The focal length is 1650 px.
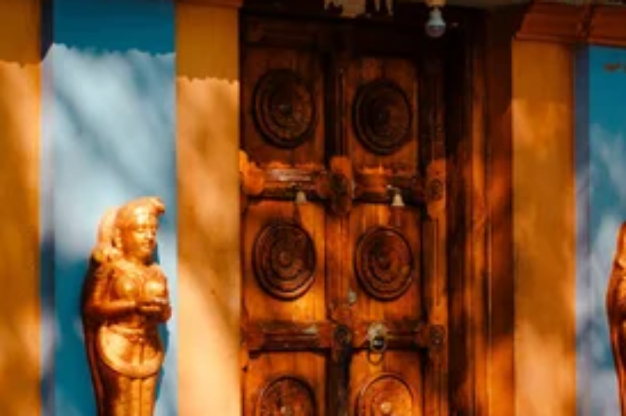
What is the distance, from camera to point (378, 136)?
737cm

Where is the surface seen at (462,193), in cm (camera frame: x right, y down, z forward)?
(68, -7, 746)

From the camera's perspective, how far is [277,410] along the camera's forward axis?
276 inches

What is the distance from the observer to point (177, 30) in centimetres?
650

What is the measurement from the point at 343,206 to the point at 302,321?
532 mm

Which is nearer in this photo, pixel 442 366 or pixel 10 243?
pixel 10 243

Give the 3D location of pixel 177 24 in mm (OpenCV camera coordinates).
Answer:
(-526, -713, 6501)

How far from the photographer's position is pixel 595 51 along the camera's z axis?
753 cm

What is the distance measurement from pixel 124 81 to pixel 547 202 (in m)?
2.08

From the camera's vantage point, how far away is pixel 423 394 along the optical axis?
7.42 meters

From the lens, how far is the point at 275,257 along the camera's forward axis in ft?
23.1

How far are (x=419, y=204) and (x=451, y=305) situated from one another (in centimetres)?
48

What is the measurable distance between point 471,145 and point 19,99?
219cm

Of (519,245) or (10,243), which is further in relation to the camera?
(519,245)

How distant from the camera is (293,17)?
7.18 metres

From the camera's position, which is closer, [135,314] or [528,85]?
[135,314]

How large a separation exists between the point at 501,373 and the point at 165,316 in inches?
72.8

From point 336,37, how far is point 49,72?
1.55 meters

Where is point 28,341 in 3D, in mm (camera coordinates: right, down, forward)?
(-1046, 494, 6126)

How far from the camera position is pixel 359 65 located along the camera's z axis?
24.1 ft

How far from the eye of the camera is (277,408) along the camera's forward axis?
7.01 m
